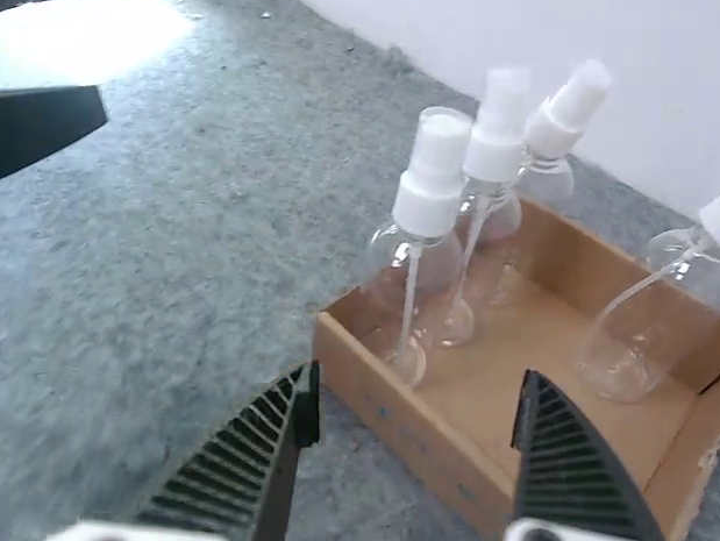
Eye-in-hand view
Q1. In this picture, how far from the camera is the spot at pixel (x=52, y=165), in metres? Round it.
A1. 0.38 metres

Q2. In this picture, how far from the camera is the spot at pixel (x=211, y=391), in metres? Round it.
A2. 0.27 metres

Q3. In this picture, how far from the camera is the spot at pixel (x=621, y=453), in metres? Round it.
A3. 0.27 metres

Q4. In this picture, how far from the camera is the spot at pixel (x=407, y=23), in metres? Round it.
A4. 0.52 metres

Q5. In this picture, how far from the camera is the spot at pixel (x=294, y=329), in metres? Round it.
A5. 0.30 metres

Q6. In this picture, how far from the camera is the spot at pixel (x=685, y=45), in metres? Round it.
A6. 0.36 metres

